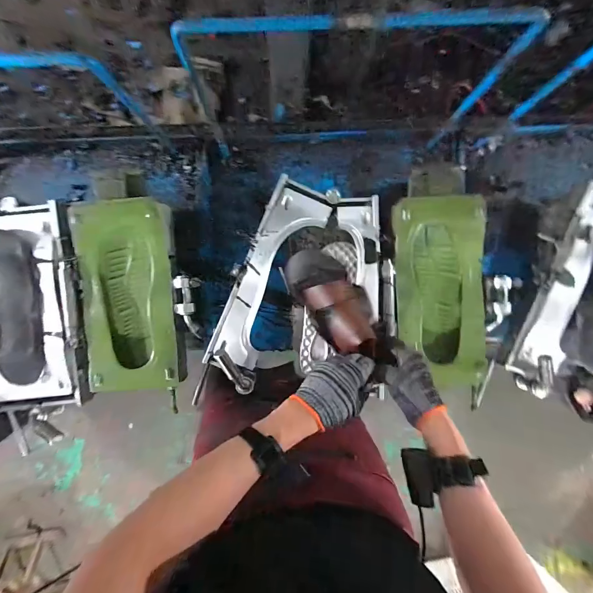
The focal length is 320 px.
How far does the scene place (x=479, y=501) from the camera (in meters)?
0.398

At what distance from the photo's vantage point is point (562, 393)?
1560 mm

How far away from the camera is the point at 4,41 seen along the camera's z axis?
1.615 m

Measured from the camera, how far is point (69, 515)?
1561 millimetres

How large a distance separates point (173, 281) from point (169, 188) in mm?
294

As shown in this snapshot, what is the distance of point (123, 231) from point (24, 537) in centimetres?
177.6

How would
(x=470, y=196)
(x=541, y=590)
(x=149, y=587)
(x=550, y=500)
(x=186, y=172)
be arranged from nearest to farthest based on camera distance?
1. (x=149, y=587)
2. (x=541, y=590)
3. (x=470, y=196)
4. (x=186, y=172)
5. (x=550, y=500)

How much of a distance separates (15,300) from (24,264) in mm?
70

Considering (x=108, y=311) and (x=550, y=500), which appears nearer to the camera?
(x=108, y=311)

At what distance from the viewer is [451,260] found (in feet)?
2.104

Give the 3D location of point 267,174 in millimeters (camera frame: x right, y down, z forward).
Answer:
(-71, -303, 801)

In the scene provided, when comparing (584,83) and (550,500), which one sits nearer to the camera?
(584,83)

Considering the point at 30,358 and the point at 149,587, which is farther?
the point at 30,358

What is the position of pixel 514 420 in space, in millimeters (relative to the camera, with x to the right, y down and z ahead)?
(1142, 647, 1689)

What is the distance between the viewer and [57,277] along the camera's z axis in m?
0.621

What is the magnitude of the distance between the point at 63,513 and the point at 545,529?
7.835 ft

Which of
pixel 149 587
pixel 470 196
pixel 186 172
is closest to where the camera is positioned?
pixel 149 587

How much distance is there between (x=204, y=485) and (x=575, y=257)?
747 millimetres

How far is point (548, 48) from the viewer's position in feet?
5.034

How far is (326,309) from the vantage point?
0.527m

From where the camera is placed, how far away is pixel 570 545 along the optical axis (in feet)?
5.194

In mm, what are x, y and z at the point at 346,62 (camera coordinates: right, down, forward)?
(139, -654, 901)

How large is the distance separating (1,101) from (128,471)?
1808mm
